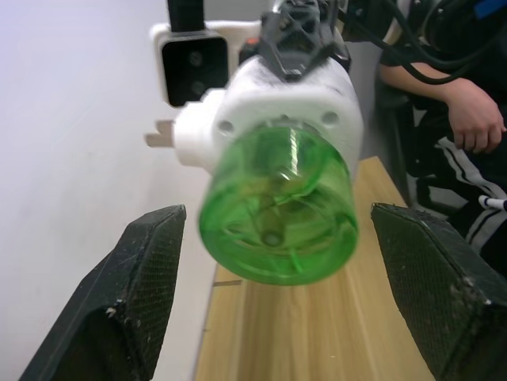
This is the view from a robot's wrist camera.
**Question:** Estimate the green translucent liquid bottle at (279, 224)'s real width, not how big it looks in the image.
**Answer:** 42 mm

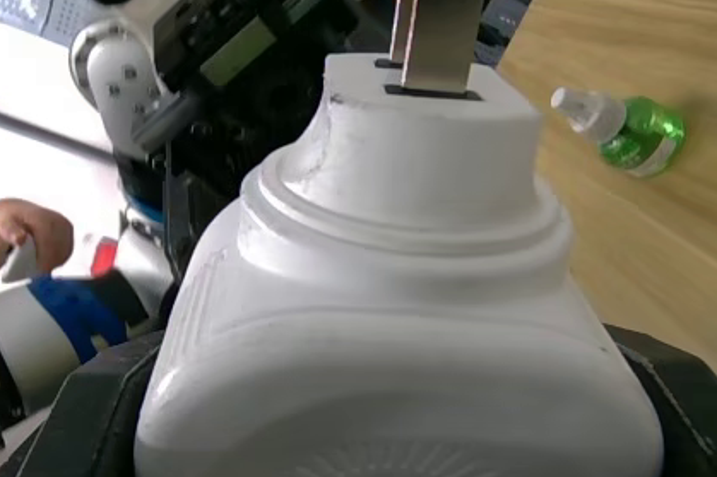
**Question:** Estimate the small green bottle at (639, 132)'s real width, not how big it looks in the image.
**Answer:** 37 mm

